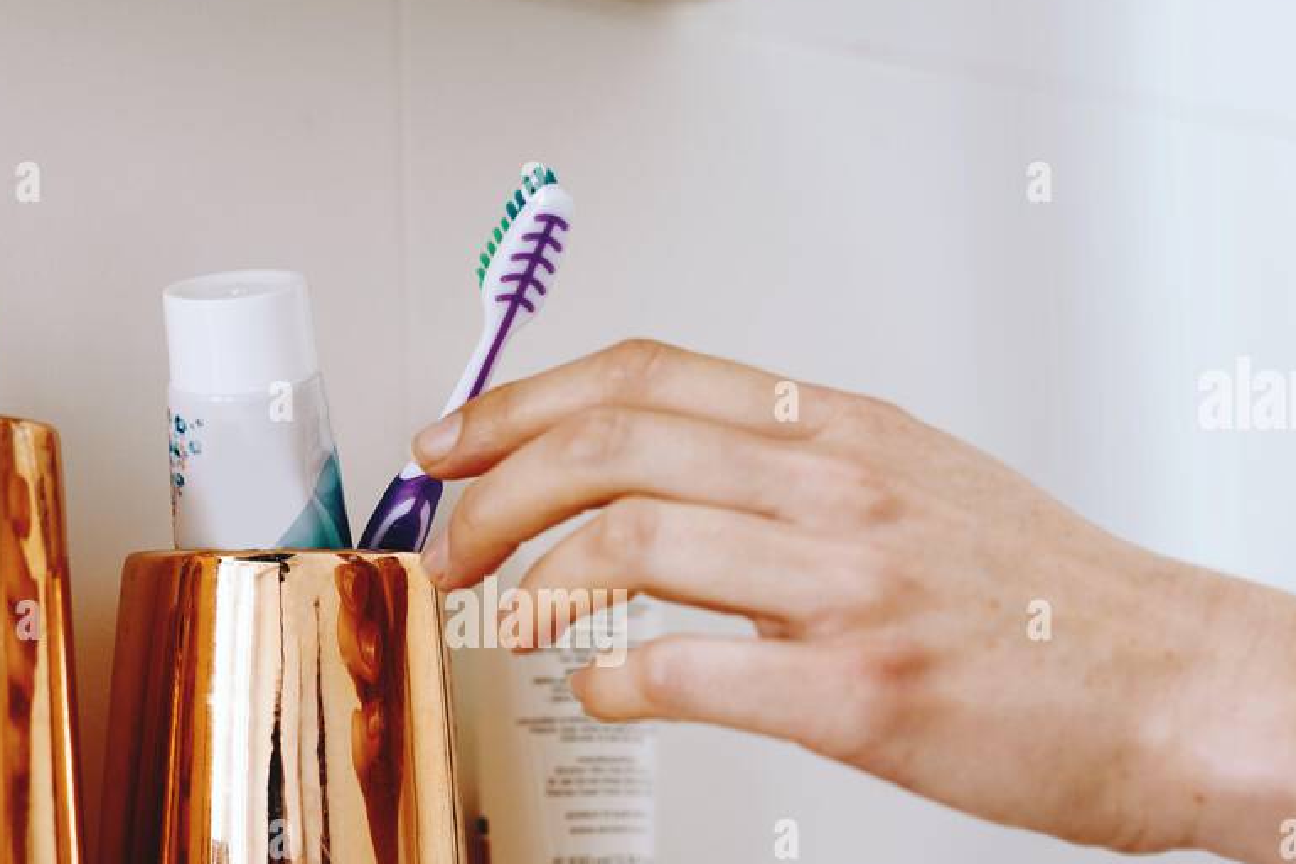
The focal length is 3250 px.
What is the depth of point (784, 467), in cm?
63.8
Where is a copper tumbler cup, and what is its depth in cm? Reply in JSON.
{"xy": [280, 790], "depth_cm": 67.6}
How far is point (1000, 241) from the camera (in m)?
0.94
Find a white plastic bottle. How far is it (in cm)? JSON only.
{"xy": [563, 819], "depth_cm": 77.8}
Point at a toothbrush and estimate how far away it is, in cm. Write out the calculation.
Pixel: (506, 314)
Edge pixels: (391, 549), (555, 177)
Apparent size = √((555 - 391)² + (549 - 177)²) = 407 px
Actual size ≈ 8.7 cm
Distance from the camera = focal length · actual size / apparent size = 3250 · 8.7 / 407 = 69.5 cm
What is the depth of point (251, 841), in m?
0.67
